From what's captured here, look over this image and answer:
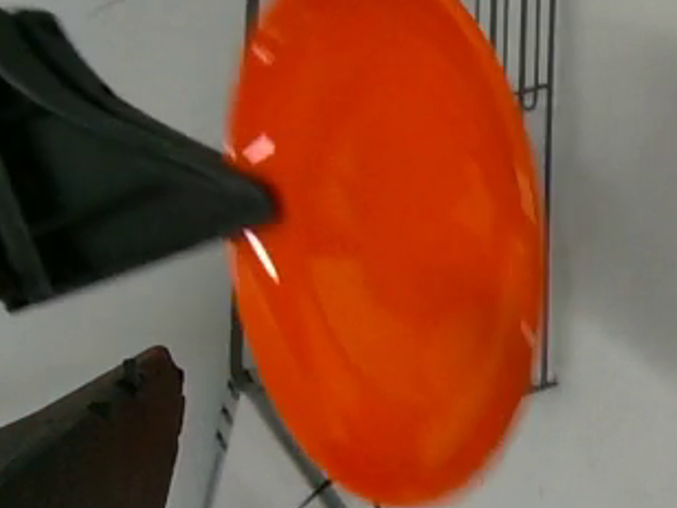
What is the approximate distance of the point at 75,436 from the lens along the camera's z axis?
11.0 centimetres

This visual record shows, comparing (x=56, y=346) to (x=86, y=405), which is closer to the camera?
(x=86, y=405)

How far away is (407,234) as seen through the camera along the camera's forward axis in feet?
0.778

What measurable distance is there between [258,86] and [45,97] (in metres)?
0.067

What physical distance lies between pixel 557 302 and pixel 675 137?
12.1 cm

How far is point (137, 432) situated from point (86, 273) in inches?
6.88

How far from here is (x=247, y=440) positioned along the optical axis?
0.844 meters

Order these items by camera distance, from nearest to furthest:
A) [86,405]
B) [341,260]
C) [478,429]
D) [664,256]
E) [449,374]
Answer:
[86,405], [478,429], [449,374], [341,260], [664,256]

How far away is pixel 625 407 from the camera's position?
439 millimetres

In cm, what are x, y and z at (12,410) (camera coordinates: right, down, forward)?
(-30.2, 14.5, 85.0)

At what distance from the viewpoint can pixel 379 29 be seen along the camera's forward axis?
22.3cm

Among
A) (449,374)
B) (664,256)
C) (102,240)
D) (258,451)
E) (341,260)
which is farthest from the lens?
(258,451)

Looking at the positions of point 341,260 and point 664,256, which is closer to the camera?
point 341,260

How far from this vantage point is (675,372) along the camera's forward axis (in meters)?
0.410

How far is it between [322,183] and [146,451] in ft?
0.470

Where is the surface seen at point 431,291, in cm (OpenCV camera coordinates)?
(2.5, 1.0, 23.0)

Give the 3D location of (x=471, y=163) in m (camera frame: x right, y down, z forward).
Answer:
(0.032, -0.022, 0.205)

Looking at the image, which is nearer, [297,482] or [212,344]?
[297,482]

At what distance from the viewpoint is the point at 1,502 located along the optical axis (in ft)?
0.303

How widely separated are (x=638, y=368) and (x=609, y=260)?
6.0 cm

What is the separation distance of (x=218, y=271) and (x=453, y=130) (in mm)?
688

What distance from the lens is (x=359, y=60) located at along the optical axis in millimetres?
236

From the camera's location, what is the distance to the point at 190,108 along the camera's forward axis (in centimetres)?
79.8
